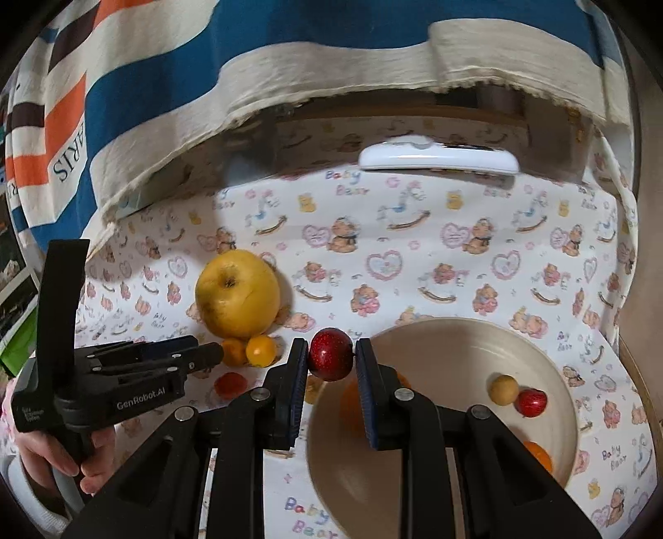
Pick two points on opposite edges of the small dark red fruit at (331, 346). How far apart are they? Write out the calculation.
Real span ~ 2.7 cm
Endpoints: (328, 382), (333, 327)
Apparent span = sqrt((333 - 328)**2 + (382 - 327)**2) = 55 px
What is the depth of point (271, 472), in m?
0.14
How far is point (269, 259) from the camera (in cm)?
27.2
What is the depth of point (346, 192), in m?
0.21
